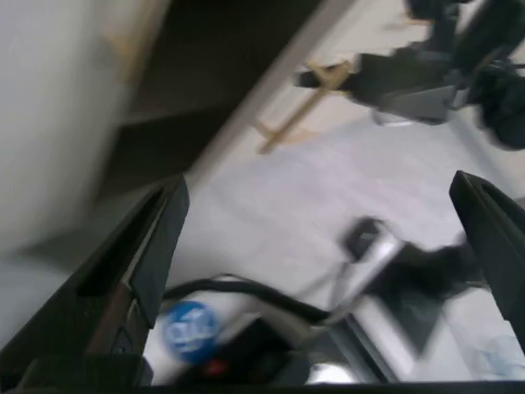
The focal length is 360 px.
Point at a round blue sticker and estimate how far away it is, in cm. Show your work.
Pixel: (190, 332)
Edge pixels: (166, 324), (215, 339)
Apparent size = sqrt((215 - 166)^2 + (339 - 324)^2) = 51 px
True size ≈ 11.6 cm
Distance from the camera = focal length * true size / apparent size = 360 * 11.6 / 51 = 81.9 cm
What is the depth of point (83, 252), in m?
0.740
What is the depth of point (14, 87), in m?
0.310
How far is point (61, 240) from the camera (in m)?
0.720
